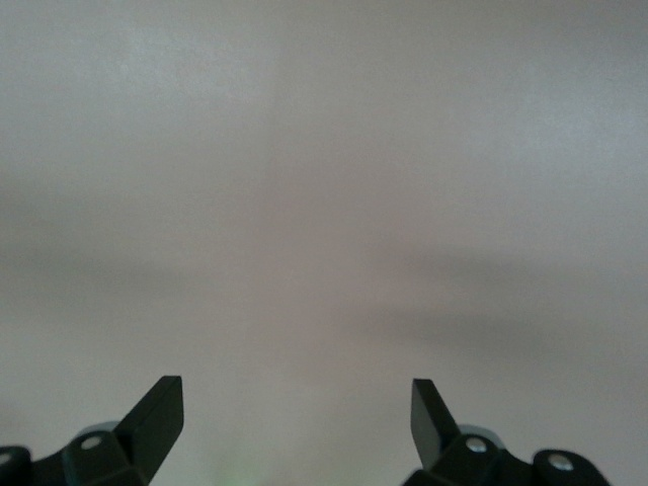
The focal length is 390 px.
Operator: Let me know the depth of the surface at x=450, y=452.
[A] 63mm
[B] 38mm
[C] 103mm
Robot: C
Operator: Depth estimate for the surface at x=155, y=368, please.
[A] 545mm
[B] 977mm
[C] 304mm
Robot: A
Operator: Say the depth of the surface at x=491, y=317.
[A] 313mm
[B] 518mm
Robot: B
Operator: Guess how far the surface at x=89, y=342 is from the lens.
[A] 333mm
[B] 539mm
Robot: B
